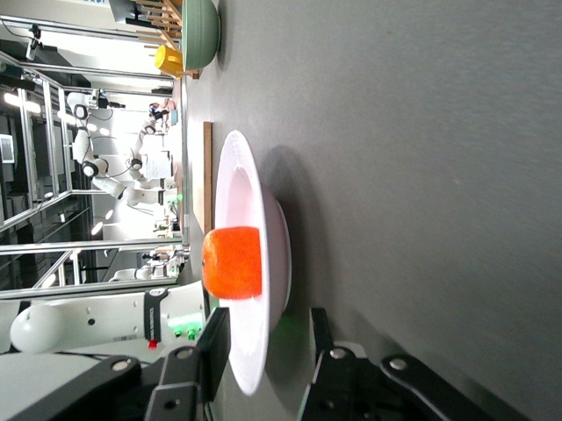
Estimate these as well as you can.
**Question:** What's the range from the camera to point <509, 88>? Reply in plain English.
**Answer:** Point <509, 88> lies at roughly 9.5 cm from the camera.

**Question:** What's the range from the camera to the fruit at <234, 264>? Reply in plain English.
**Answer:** The fruit at <234, 264> lies at roughly 27.0 cm from the camera.

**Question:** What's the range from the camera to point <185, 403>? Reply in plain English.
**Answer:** Point <185, 403> lies at roughly 8.6 cm from the camera.

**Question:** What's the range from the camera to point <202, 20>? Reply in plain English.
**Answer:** Point <202, 20> lies at roughly 53.5 cm from the camera.

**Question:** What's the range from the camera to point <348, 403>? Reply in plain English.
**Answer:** Point <348, 403> lies at roughly 8.6 cm from the camera.

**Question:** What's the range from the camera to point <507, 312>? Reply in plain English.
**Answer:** Point <507, 312> lies at roughly 9.6 cm from the camera.

